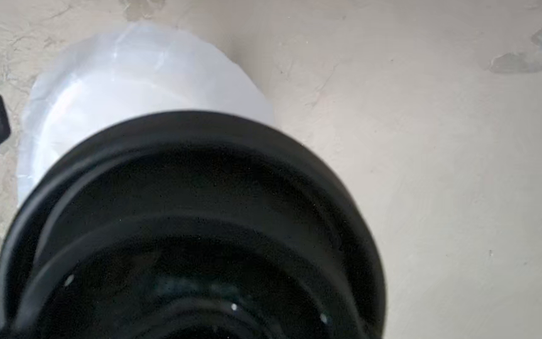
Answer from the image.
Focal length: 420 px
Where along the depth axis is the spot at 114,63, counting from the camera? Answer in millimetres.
I'd say 157 millimetres.
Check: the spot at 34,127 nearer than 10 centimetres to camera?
No.
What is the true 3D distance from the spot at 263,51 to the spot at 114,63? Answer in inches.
It comes to 7.0 inches.
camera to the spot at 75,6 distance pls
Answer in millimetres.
About 322 millimetres from the camera.
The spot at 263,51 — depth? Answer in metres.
Close to 0.320 metres.
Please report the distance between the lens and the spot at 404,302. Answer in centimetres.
I'd say 34.3 centimetres.
